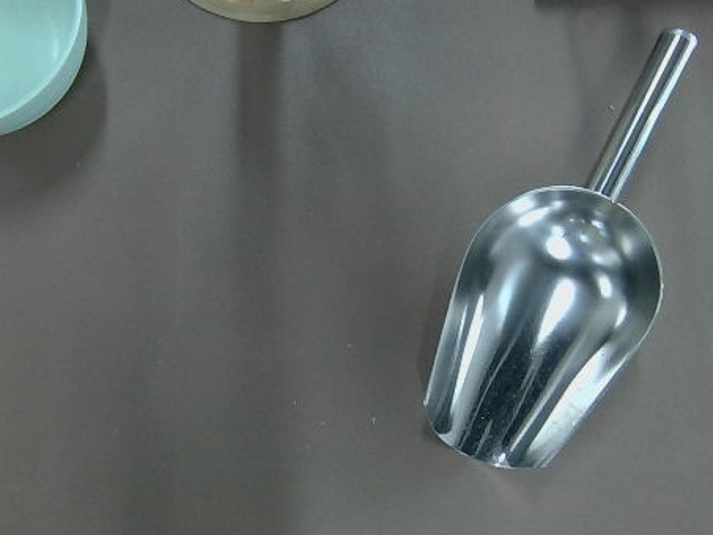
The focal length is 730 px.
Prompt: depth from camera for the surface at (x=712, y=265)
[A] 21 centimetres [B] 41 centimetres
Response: [B] 41 centimetres

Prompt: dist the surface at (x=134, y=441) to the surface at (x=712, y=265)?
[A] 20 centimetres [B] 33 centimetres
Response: [B] 33 centimetres

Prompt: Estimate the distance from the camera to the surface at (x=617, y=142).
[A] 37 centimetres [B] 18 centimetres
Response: [A] 37 centimetres

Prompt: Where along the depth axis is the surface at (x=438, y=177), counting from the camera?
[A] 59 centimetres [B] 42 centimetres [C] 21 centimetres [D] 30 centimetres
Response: [B] 42 centimetres

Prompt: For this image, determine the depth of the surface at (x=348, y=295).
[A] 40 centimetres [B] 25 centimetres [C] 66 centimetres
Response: [A] 40 centimetres

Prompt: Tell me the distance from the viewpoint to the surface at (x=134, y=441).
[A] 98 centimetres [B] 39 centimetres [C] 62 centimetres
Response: [B] 39 centimetres

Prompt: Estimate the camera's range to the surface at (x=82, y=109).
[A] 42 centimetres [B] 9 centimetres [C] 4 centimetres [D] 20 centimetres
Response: [A] 42 centimetres

